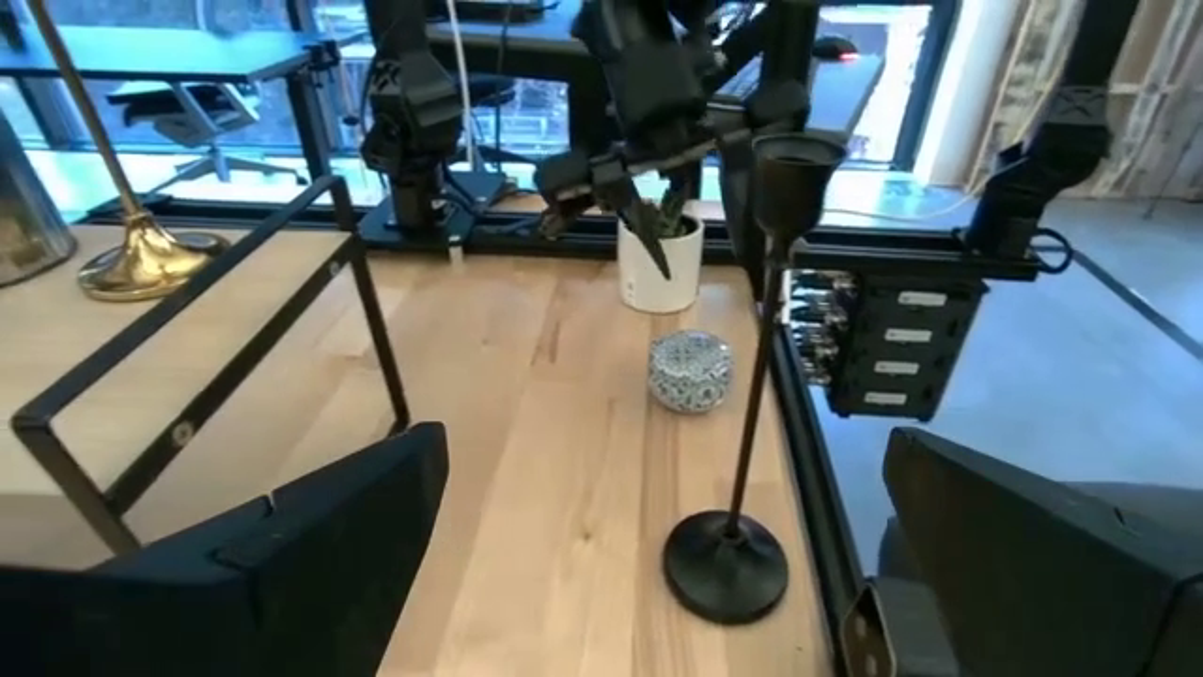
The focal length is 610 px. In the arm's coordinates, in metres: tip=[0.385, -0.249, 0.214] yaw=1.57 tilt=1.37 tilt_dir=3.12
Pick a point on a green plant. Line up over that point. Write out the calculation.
Green plant: pixel (681, 277)
Going straight down, the gripper lands: below the picture
Gap right in the picture ~ 0.066 m
Gap up in the picture ~ 0.414 m
Picture right, in the arm's axes = (cos(yaw), sin(yaw)) = (cos(1.57), sin(1.57)) = (0.001, 1.000)
Picture up, in the arm's axes = (-sin(yaw), cos(yaw)) = (-1.000, 0.001)
Move = gap right * picture right + gap up * picture up = 0.066 * (0.001, 1.000) + 0.414 * (-1.000, 0.001) = (-0.414, 0.066) m
Target = tip + move = (0.385, -0.249) + (-0.414, 0.066) = (-0.029, -0.183) m
Distance to move = sqrt((-0.414)**2 + 0.066**2) = 0.419 m
Lined up to begin with (within 0.02 m)? 0.419 >= 0.02, so no
